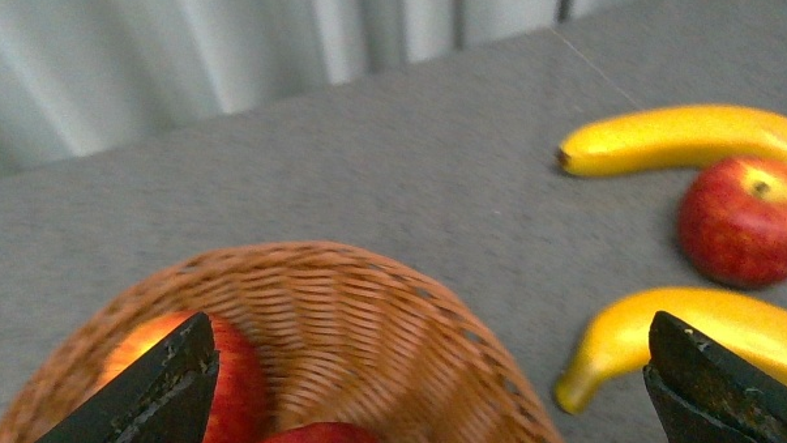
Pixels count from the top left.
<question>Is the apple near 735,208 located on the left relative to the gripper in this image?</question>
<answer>No</answer>
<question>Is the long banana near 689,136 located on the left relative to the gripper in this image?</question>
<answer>No</answer>
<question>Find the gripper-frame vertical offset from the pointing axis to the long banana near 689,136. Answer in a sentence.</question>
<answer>In the end effector's frame, the vertical correction needed to align with the long banana near 689,136 is 6.5 centimeters down.</answer>
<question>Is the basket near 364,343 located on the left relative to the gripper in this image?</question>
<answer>Yes</answer>
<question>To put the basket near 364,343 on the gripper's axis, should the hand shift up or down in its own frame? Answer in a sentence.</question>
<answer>In the tool frame, pointing straight at the basket near 364,343 requires the gripper to move down.</answer>
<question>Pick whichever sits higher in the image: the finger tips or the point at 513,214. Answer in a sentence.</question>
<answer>In the image, the point at 513,214 appears higher than the finger tips.</answer>
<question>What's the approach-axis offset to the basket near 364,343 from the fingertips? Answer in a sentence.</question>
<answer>Along where the gripper points, the separation between its tips and the basket near 364,343 is 12.6 centimeters.</answer>
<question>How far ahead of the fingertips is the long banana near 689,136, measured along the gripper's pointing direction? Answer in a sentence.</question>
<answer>For the fingertips to be even with the long banana near 689,136, the arm must advance 24.8 centimeters.</answer>
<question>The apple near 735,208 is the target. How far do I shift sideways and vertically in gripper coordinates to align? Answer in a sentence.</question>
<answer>To line the gripper up with the apple near 735,208 in its own frame, it should move 18.1 centimeters right and 6.9 centimeters down.</answer>
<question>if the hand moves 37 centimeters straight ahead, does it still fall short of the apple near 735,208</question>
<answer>No</answer>
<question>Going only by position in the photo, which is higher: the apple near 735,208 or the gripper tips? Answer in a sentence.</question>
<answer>The apple near 735,208 is higher in the photo.</answer>
